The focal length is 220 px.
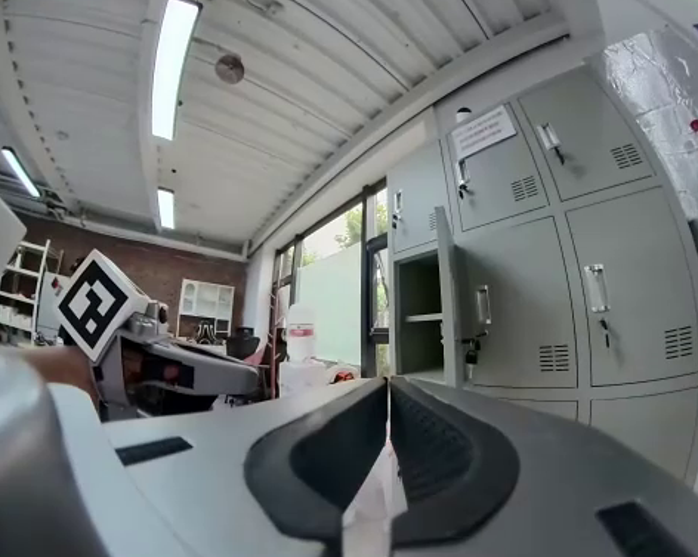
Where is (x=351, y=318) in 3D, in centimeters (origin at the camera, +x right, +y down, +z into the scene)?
(1.8, 40.1, 223.0)

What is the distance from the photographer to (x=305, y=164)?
7.863ft

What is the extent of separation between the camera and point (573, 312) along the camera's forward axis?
343 millimetres

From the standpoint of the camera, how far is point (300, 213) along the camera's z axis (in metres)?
2.91

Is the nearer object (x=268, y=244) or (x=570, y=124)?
(x=570, y=124)

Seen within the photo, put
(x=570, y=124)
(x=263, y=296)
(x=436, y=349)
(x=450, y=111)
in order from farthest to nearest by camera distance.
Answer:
(x=263, y=296) → (x=450, y=111) → (x=436, y=349) → (x=570, y=124)

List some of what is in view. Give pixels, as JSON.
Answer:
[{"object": "door", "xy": [456, 313]}]

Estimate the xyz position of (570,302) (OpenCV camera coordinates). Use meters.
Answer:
(0.485, 0.059, 0.350)

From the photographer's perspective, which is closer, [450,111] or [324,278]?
[450,111]

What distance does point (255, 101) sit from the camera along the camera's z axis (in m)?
1.55

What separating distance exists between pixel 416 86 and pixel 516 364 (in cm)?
196.1

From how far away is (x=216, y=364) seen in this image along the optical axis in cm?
18.8

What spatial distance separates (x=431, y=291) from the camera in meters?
0.97

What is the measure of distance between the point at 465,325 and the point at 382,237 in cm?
148.2

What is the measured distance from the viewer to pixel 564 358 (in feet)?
1.12

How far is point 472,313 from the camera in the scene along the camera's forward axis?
54.8cm

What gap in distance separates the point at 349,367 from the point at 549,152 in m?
1.96

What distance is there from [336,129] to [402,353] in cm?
204.0
